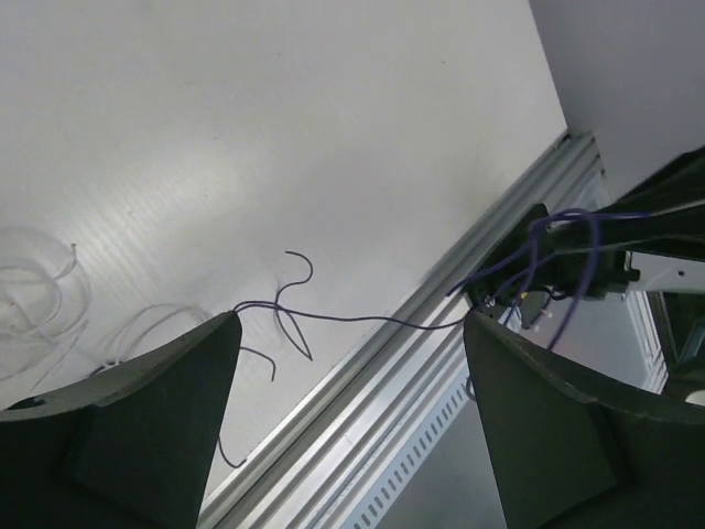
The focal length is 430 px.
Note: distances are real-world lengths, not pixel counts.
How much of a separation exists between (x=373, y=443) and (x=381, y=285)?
0.16 meters

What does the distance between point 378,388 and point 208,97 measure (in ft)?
1.01

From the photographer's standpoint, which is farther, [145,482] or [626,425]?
[145,482]

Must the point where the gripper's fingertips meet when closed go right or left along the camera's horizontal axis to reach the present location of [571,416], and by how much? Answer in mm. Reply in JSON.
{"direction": "right", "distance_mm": 40}

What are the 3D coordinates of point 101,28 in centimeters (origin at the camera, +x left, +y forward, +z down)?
(17.0, 28.7, -16.4)

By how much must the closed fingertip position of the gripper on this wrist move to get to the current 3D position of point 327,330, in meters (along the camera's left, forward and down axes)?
(0.024, 0.252, 0.037)

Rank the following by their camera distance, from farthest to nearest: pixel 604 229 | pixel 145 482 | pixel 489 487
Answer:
pixel 489 487 → pixel 604 229 → pixel 145 482

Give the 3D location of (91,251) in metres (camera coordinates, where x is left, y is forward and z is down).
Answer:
(0.175, 0.286, -0.013)

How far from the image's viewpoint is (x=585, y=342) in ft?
2.31

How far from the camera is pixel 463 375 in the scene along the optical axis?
51.7 cm

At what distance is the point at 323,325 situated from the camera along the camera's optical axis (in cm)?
39.9

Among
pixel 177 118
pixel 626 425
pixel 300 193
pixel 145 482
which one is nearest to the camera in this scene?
pixel 626 425

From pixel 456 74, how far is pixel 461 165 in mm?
107

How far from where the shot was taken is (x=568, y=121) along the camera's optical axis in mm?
720

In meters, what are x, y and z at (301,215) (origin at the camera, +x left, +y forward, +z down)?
(0.047, 0.383, -0.049)

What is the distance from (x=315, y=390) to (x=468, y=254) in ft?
0.83

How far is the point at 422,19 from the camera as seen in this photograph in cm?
47.0

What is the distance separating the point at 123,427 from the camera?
0.251 ft

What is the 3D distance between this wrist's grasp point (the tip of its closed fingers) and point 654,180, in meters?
0.16

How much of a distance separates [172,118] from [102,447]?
0.30 metres

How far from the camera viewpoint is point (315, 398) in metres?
0.40

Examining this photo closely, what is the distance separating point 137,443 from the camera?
0.265 ft

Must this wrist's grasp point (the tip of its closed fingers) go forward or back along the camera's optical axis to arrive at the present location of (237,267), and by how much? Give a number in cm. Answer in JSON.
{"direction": "forward", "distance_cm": 19.8}

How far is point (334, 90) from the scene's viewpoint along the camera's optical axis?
401mm

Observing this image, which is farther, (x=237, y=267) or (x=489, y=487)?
(x=489, y=487)

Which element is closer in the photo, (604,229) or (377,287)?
(604,229)

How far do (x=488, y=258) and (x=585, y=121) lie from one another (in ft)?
1.16
